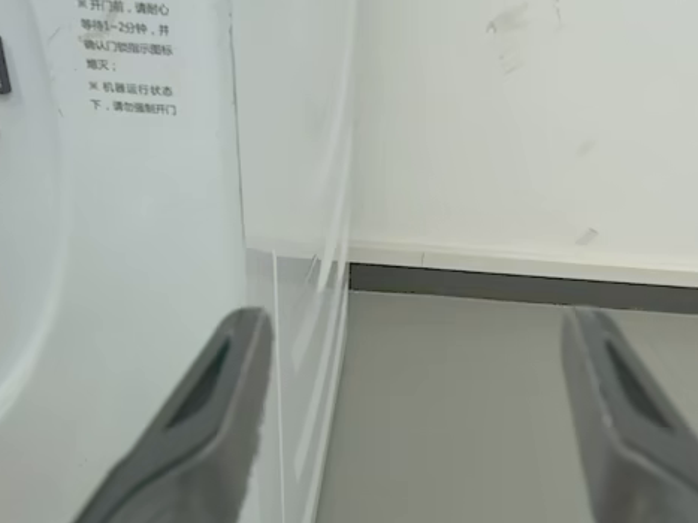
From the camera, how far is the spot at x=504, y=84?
The estimated depth of the spot at x=504, y=84 from the camera is 84.0 centimetres.
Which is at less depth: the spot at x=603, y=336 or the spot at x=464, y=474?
From the camera's viewpoint, the closer of the spot at x=603, y=336 and the spot at x=464, y=474 is the spot at x=603, y=336.
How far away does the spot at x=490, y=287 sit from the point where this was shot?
The spot at x=490, y=287 lies at roughly 98.1 centimetres from the camera.
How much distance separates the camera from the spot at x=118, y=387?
As far as I can tell, the spot at x=118, y=387 is 33.1 centimetres from the camera.
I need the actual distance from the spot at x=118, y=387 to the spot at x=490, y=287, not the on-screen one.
As the crow flies, the spot at x=118, y=387 to the spot at x=490, y=287 is 71.3 centimetres.
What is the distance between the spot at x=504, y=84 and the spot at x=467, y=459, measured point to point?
The vector from the spot at x=504, y=84 to the spot at x=467, y=459 has a length of 42.2 centimetres.
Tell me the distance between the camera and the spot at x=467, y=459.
The estimated depth of the spot at x=467, y=459 from the camera is 74.2 centimetres.
